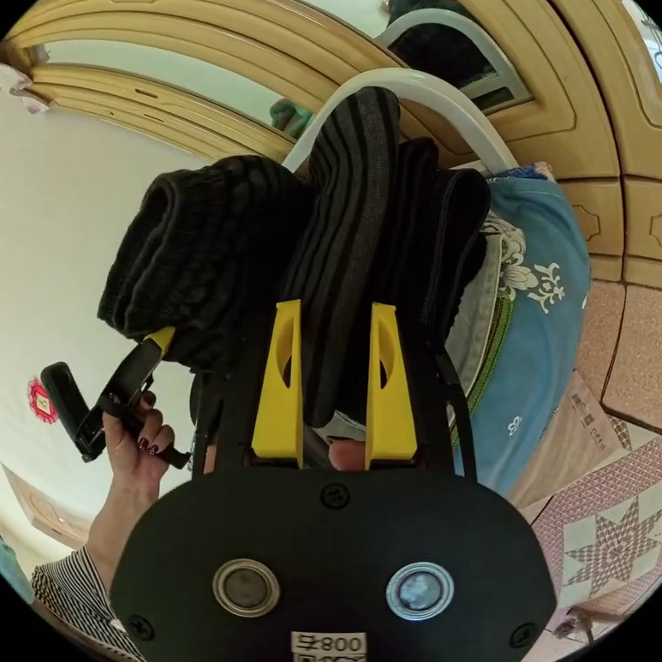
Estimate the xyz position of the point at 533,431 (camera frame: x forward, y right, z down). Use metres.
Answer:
(0.205, 0.232, 0.122)

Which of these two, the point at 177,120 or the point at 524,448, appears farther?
the point at 177,120

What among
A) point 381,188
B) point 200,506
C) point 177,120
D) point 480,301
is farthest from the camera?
point 177,120

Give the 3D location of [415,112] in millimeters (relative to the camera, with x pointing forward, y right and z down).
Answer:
(258, 131, -334)

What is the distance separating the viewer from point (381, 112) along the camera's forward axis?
0.13 meters

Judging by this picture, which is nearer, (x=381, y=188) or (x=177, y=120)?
(x=381, y=188)

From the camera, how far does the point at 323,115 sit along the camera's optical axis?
207mm

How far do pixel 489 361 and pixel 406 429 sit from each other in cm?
16.0

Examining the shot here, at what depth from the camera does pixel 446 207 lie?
13.6cm

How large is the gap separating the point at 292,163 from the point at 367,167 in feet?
0.97

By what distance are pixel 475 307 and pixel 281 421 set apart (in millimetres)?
188

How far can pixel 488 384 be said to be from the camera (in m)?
0.18

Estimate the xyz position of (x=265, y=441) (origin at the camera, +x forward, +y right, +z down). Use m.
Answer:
(0.064, -0.019, 0.032)

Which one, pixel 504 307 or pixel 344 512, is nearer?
pixel 344 512

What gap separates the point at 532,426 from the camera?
200 mm

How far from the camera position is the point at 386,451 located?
0.204 ft

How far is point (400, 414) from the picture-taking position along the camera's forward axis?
0.231ft

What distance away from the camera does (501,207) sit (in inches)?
8.20

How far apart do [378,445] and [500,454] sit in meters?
0.23

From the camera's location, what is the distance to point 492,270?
178mm

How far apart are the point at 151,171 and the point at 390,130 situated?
985mm

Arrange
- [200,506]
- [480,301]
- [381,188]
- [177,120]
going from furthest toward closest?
1. [177,120]
2. [480,301]
3. [381,188]
4. [200,506]

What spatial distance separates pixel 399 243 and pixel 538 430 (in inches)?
10.77
